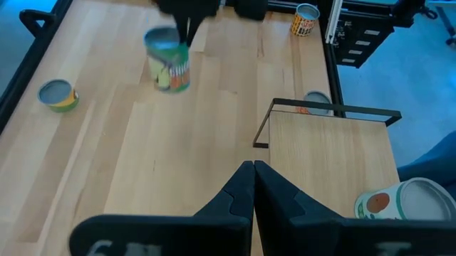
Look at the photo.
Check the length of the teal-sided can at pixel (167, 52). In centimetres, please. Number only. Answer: 9.9
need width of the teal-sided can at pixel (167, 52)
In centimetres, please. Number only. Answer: 6.2
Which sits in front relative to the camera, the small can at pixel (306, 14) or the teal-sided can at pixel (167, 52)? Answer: teal-sided can
